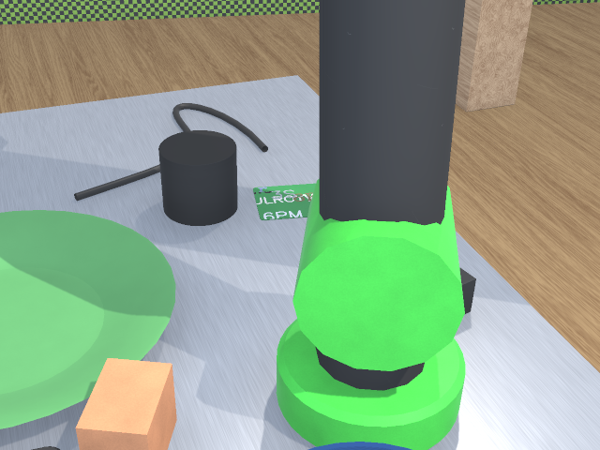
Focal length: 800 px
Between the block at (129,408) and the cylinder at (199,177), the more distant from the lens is the cylinder.
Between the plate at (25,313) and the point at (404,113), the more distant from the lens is the plate at (25,313).
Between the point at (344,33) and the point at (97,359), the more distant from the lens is the point at (97,359).
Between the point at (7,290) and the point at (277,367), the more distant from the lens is the point at (7,290).
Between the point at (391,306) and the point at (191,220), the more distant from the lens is the point at (191,220).
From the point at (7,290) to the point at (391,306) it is 30 cm.
